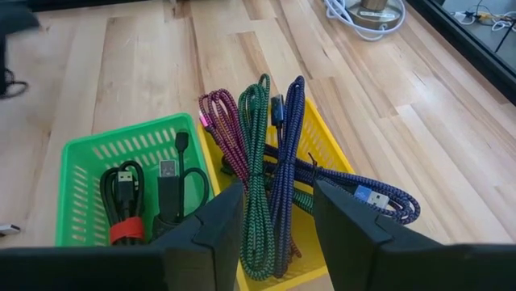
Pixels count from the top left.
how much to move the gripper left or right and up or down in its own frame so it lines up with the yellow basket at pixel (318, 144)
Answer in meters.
It's 0.047 m right and 0.028 m down in the gripper's frame.

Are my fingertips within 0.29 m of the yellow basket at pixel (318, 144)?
yes

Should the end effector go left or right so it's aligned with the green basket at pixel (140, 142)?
left

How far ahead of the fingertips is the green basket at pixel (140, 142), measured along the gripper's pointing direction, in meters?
Around 0.137 m forward.

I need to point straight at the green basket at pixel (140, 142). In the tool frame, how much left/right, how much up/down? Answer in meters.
In the gripper's frame, pointing the fingers straight at the green basket at pixel (140, 142) calls for a shift of 0.120 m left and 0.027 m down.

